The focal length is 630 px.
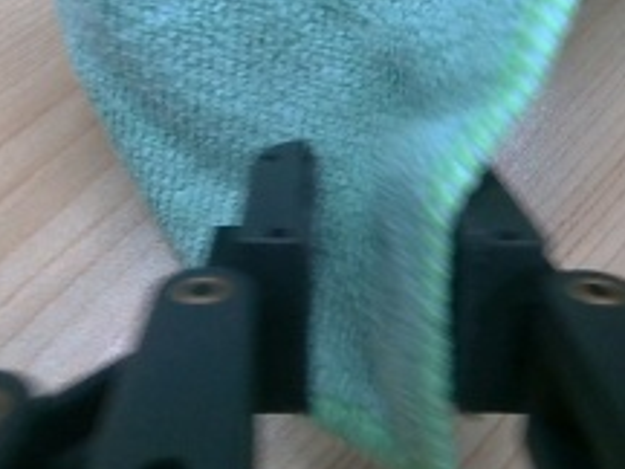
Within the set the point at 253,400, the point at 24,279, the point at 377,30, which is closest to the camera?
the point at 253,400

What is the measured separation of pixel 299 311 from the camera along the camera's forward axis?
0.082 metres

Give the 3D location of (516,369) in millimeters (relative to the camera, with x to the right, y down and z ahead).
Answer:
(27, 18, 83)

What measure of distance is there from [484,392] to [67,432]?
5.2 centimetres

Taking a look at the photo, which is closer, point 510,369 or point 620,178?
point 510,369

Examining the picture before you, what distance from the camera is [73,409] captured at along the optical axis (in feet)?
0.232

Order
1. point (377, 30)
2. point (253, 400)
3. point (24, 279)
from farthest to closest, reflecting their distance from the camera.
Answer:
point (24, 279) → point (377, 30) → point (253, 400)

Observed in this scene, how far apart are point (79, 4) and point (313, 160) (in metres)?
0.055

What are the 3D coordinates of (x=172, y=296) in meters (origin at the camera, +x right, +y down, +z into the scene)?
(-0.017, 0.007, 0.075)

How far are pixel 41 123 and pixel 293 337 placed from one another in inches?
3.72

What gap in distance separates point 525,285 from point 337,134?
1.72 inches

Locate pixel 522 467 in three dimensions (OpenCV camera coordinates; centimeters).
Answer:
(3.9, 4.3, 11.7)

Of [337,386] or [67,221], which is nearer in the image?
[337,386]

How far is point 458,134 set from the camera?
88 millimetres

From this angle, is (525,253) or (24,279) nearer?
(525,253)

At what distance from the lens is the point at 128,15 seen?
110mm

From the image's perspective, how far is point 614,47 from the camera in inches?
5.81

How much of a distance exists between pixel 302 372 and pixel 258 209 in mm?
23

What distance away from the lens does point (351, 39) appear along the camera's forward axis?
0.105m

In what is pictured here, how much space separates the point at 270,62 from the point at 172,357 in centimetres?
6.3

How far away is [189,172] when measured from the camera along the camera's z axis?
121 mm

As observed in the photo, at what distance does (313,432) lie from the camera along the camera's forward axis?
0.113 m

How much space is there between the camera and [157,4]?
109 millimetres
